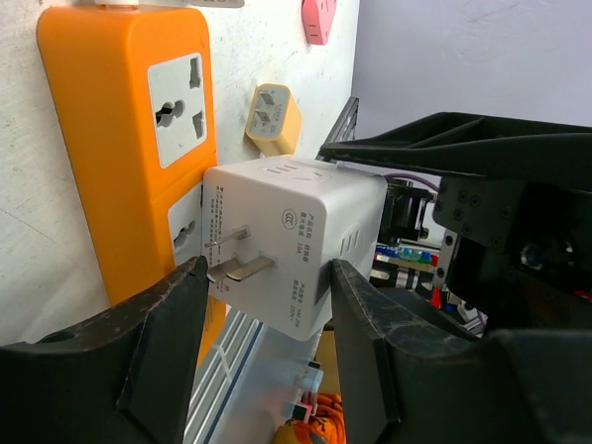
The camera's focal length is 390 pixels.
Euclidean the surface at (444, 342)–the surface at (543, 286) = 126 mm
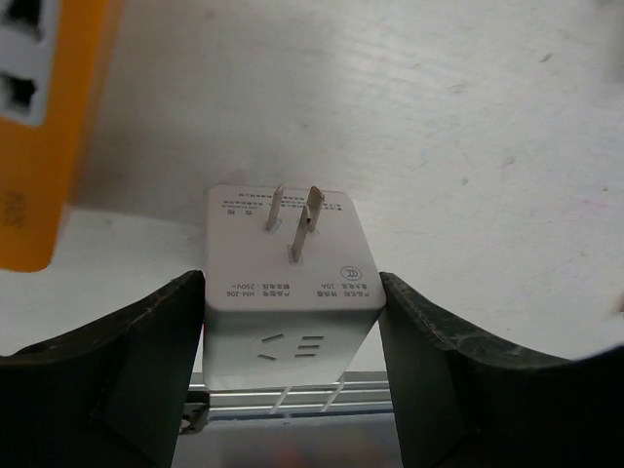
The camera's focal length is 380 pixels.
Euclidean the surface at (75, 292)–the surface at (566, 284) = 298 mm
